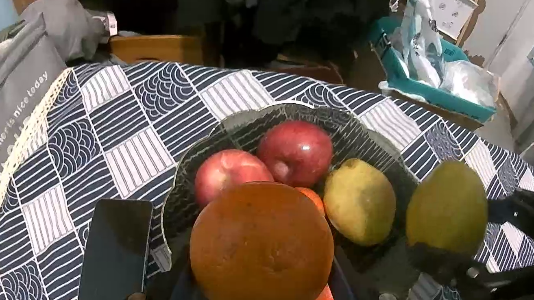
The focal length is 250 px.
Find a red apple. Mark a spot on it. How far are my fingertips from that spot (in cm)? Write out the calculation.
Where the fingertips would meet: pixel (260, 249), depth ~ 13.1 cm
Red apple: pixel (295, 150), depth ~ 21.9 cm
Ahead = object depth - fingertip depth = 21.9 - 13.1 = 8.8 cm
Right of the fingertips ~ 3.1 cm
Down from the fingertips ~ -6.6 cm
Total distance = sqrt(ahead**2 + right**2 + down**2) = sqrt(8.8**2 + 3.1**2 + (-6.6)**2) = 11.4 cm
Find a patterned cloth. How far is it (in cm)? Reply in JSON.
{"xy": [118, 129], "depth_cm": 28.2}
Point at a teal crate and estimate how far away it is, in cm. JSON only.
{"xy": [383, 29], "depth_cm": 47.8}
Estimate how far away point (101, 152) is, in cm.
26.8
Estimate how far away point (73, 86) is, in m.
0.292
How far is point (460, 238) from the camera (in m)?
0.107
